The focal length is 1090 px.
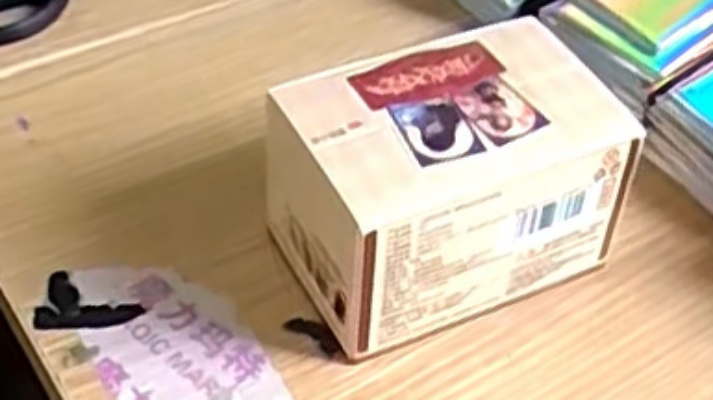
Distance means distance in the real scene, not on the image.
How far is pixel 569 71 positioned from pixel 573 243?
5.7 cm

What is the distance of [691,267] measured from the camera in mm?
389

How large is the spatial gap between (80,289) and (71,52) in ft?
0.426

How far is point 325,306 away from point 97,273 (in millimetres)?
83

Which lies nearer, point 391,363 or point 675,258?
point 391,363

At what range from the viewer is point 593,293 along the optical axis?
376mm

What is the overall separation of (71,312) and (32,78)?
124 mm

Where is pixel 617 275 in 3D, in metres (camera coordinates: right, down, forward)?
(0.092, 0.026, 0.382)

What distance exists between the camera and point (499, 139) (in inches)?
13.05

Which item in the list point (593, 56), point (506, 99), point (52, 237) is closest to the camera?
point (506, 99)

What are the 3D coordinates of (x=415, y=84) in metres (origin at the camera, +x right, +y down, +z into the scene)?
(0.019, -0.037, 0.347)

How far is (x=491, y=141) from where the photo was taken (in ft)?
1.082

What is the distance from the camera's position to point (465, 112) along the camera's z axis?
33.7cm

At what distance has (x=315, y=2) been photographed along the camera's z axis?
1.595ft

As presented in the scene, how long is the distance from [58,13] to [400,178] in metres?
0.219

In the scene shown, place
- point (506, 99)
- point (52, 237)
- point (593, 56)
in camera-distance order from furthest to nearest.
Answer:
point (593, 56)
point (52, 237)
point (506, 99)

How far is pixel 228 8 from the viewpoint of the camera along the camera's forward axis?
1.586 ft

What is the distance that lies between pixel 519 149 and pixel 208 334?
117 mm

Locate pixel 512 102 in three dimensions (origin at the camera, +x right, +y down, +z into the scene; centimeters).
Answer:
(4.9, -3.0, 34.0)

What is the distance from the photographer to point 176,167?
0.417 meters

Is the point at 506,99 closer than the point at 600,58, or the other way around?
the point at 506,99

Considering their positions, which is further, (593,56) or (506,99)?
(593,56)

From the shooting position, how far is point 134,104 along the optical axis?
1.424ft
